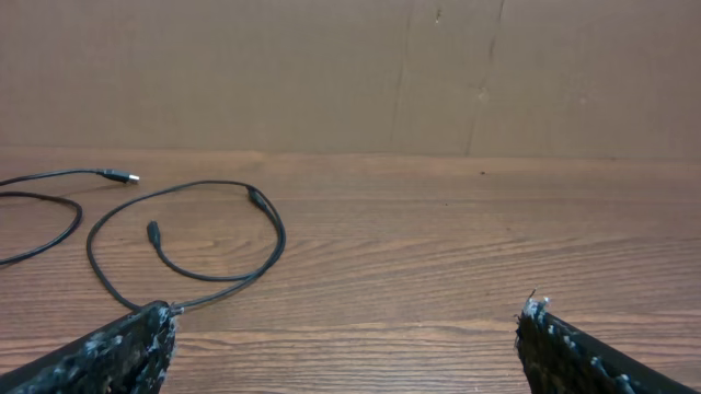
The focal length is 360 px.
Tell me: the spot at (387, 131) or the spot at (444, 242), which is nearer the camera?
The spot at (444, 242)
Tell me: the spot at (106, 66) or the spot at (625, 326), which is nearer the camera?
The spot at (625, 326)
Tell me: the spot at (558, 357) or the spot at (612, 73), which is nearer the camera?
The spot at (558, 357)
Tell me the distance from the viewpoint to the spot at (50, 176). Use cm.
48.4 cm
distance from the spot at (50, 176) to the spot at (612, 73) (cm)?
90.0 cm
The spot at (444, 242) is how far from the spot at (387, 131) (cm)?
26.7 cm
